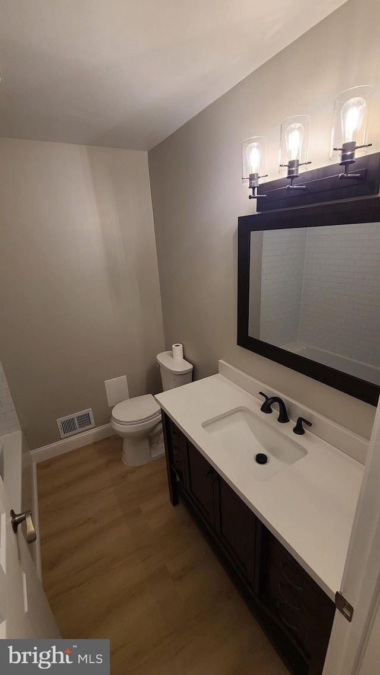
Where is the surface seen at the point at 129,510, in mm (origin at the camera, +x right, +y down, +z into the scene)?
(-410, 1170, 1863)

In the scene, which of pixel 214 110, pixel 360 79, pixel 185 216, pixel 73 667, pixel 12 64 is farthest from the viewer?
pixel 185 216

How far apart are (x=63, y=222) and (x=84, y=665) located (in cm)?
217

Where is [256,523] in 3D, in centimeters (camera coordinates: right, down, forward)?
(25, 69, 102)

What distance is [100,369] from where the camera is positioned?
239 cm

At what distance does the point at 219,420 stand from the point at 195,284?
0.94 m

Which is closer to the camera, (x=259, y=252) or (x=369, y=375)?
(x=369, y=375)

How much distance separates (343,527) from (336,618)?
27 centimetres

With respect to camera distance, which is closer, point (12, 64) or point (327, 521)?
point (327, 521)

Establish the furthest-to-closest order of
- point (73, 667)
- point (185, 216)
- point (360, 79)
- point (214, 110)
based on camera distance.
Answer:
point (185, 216)
point (214, 110)
point (360, 79)
point (73, 667)

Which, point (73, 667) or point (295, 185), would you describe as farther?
point (295, 185)

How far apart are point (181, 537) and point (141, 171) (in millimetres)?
2551

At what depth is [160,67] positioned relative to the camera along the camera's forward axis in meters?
1.15

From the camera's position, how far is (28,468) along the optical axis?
198 centimetres

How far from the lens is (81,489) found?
2.06 metres

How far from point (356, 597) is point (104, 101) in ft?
6.67

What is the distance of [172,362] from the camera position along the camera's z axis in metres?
2.22

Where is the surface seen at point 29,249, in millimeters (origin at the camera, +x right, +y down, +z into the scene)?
(-1099, -606, 1900)

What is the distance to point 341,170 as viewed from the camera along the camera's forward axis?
964 mm

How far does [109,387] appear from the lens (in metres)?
2.46

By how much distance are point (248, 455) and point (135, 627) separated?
957 mm

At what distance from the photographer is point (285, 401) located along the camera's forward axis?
1.38 m

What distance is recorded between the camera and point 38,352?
209 centimetres
